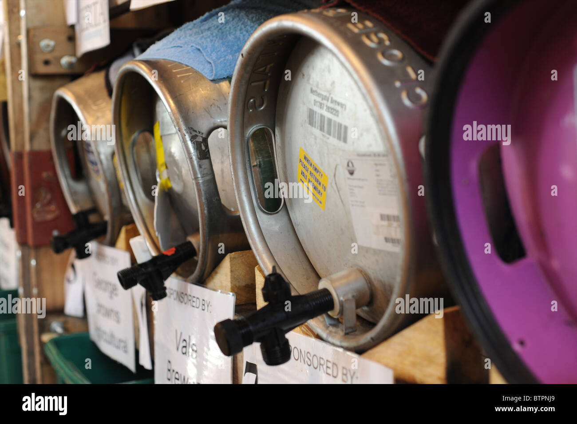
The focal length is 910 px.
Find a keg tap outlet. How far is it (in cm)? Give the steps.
Position in the image: (290, 314)
Edge pixels: (218, 345), (367, 281)
Span in the image = sqrt((367 - 218)^2 + (345 - 281)^2) = 162 px
Physical span: about 16.8 cm
Depth = focal length * physical span / span in the image = 910 * 16.8 / 162 = 94.4 cm
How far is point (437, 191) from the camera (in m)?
0.738
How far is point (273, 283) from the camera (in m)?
0.946
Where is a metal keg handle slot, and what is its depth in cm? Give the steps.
Position in the image: (264, 168)
Edge pixels: (258, 128), (270, 212)
Span in the image = sqrt((270 - 258)^2 + (212 - 128)^2) = 85 px
Physical span: about 10.6 cm
Depth = focal length * physical span / span in the image = 910 * 10.6 / 85 = 113.5 cm
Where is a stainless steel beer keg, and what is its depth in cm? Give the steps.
Position in the image: (333, 170)
Edge pixels: (313, 11), (357, 349)
Span in the image = sqrt((357 - 313)^2 + (349 - 11)^2) = 341 px
Physical span: about 35.5 cm
Depth = focal length * physical span / span in the image = 910 * 35.5 / 341 = 94.7 cm
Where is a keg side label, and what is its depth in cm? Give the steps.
Position in the image: (373, 200)
Edge pixels: (363, 152), (384, 249)
Span in the image = sqrt((384 - 363)^2 + (249 - 152)^2) = 99 px
Physical span: about 9.8 cm
Depth = focal length * physical span / span in the image = 910 * 9.8 / 99 = 90.1 cm
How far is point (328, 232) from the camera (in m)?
1.006
